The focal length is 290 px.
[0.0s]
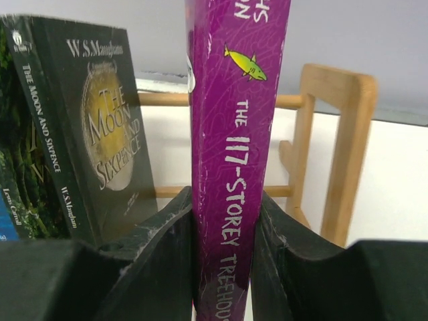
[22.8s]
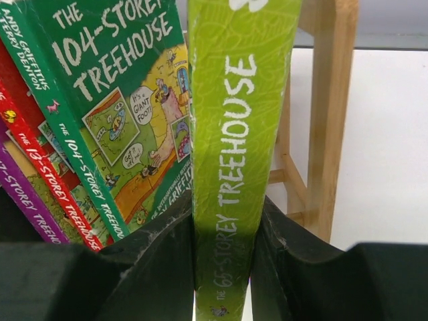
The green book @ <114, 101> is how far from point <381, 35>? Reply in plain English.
As the crow flies, point <381, 35> to the green book @ <114, 101> is 15.4 in.
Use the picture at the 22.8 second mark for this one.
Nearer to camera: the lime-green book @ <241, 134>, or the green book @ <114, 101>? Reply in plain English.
The nearer to the camera, of the lime-green book @ <241, 134> and the green book @ <114, 101>, is the lime-green book.
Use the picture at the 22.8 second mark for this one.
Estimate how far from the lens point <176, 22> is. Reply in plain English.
Point <176, 22> appears at a camera distance of 9.5 in.
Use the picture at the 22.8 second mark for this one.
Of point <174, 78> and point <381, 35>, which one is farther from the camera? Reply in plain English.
Checking point <381, 35> against point <174, 78>, the farther from the camera turns out to be point <381, 35>.
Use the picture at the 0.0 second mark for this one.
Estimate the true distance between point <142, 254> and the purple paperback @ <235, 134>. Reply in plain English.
A straight line from point <142, 254> to the purple paperback @ <235, 134> would be 1.7 in long.
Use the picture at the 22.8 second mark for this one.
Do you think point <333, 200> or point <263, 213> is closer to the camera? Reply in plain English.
The nearer to the camera, of point <333, 200> and point <263, 213>, is point <263, 213>.
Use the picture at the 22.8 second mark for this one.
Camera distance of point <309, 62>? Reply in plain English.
The camera sees point <309, 62> at a depth of 15.2 in.
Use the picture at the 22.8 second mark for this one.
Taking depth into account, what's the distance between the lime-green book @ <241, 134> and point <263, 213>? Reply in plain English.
Point <263, 213> lies at a distance from the lime-green book @ <241, 134> of about 1.6 in.
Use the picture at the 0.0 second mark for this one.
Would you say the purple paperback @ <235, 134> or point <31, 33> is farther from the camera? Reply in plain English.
Between point <31, 33> and the purple paperback @ <235, 134>, the one that lies farther from the camera is point <31, 33>.
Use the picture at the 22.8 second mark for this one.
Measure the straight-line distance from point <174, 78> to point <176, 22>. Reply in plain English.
Taking depth into account, point <174, 78> and point <176, 22> are 1.8 in apart.
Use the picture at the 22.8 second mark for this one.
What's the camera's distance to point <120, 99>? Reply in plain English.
Relative to the camera, point <120, 99> sits at a depth of 7.9 in.
